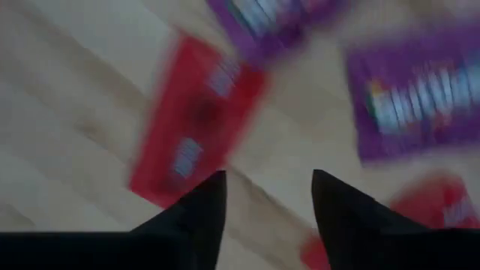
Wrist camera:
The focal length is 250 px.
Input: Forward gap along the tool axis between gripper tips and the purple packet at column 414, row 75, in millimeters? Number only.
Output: 38
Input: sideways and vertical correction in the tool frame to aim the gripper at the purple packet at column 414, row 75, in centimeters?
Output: right 8.2, up 4.1
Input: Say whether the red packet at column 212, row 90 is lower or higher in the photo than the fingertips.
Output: higher
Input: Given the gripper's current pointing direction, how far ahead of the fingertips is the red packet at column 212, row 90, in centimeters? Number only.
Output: 5.2
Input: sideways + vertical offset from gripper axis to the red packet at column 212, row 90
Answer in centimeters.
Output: left 2.8, up 3.0
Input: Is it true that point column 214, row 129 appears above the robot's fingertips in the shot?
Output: yes
